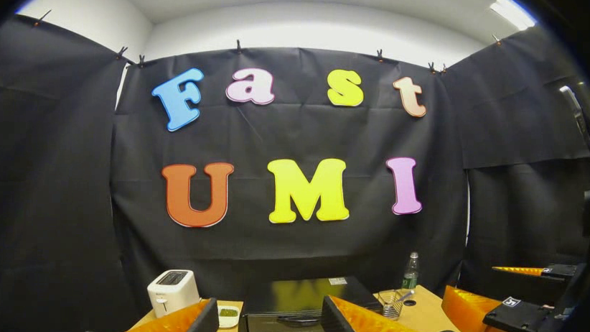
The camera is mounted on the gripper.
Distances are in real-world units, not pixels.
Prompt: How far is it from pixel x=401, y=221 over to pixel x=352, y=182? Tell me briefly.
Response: Pixel x=401, y=221 and pixel x=352, y=182 sit about 0.302 m from each other.

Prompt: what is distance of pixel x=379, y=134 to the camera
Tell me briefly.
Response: Pixel x=379, y=134 has a depth from the camera of 0.986 m.

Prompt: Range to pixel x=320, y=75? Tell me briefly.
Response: Along the camera's viewing axis, pixel x=320, y=75 is 1.043 m out.

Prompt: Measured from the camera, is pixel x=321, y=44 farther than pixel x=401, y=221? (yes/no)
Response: Yes

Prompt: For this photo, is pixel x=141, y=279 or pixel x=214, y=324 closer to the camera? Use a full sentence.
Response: Weighing pixel x=141, y=279 against pixel x=214, y=324 for camera distance, the nearer is pixel x=214, y=324.

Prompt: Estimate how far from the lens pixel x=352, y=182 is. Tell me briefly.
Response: Looking through the camera, pixel x=352, y=182 is about 0.951 m away.

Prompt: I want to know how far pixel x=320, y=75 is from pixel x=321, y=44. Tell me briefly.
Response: Going straight from pixel x=320, y=75 to pixel x=321, y=44 covers 0.264 m.

